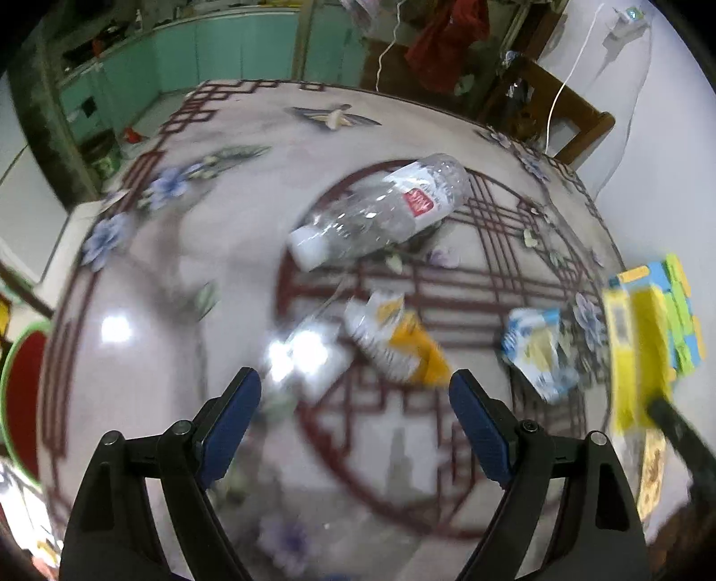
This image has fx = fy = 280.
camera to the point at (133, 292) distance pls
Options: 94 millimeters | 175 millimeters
175 millimeters
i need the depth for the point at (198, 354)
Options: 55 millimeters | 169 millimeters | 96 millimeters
169 millimeters
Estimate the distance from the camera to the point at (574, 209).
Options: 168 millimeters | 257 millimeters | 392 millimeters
392 millimeters
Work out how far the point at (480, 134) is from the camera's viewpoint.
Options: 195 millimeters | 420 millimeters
420 millimeters
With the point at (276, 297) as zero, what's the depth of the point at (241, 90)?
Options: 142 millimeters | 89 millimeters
142 millimeters
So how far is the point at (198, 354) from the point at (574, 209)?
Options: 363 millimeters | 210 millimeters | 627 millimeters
627 millimeters
